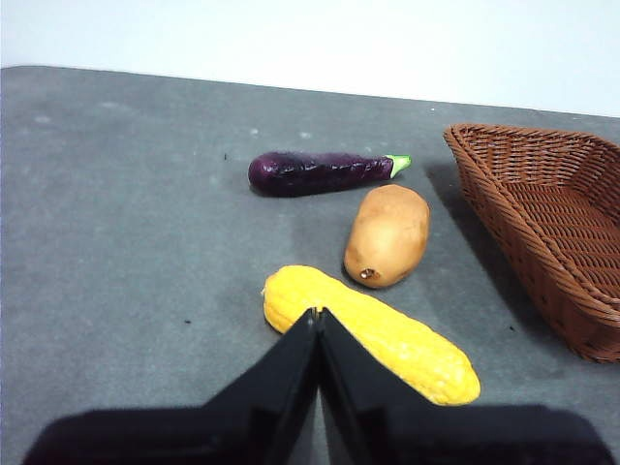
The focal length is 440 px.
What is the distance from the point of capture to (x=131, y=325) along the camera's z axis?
266 millimetres

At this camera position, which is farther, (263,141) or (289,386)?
(263,141)

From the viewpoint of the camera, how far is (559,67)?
2.454ft

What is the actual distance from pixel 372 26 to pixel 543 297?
53.2 cm

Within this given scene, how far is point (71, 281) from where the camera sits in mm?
291

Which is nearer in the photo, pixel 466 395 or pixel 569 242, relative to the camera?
pixel 466 395

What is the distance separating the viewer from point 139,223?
0.356 metres

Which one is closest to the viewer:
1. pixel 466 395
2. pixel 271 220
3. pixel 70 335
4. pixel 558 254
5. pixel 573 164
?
pixel 466 395

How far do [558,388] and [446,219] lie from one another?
0.193m

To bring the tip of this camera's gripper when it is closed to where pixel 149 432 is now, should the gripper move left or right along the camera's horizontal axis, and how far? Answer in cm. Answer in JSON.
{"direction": "left", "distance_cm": 2.0}

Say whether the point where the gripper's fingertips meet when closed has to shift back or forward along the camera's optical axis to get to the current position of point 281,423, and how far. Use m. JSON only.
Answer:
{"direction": "back", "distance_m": 0.056}

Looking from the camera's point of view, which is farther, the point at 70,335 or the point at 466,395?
the point at 70,335

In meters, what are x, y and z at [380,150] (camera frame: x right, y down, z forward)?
(0.079, -0.104, 0.549)

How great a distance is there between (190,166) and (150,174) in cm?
4.2

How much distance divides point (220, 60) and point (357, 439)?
2.314 ft

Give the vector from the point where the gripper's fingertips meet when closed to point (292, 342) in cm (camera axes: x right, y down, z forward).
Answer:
(-0.6, -0.1, -2.7)

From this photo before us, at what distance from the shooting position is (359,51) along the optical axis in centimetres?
70.3

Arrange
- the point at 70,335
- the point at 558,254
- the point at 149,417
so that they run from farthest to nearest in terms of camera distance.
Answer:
the point at 558,254 > the point at 70,335 > the point at 149,417

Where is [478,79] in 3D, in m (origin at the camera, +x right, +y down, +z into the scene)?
(0.272, -0.261, 0.749)

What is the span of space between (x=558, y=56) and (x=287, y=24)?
1.484 ft

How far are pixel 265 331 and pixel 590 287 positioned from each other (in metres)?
0.190

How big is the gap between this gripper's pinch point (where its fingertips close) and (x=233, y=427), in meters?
0.079

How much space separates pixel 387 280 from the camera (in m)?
0.305

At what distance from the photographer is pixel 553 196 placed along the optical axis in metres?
0.480

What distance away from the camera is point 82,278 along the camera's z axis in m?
0.295

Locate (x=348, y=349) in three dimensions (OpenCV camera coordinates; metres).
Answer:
(0.007, 0.027, 0.102)

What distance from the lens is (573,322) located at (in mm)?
272
